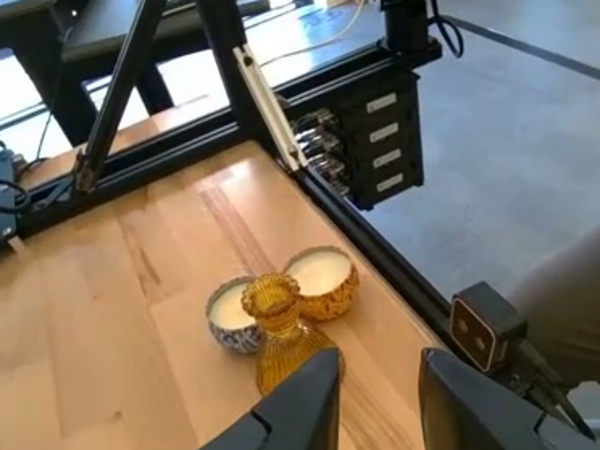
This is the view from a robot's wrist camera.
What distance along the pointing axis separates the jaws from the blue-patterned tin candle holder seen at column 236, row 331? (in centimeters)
26.0 cm.

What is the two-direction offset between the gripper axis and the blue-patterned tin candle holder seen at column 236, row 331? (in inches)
Left: 3.2 in and down: 4.6 in.

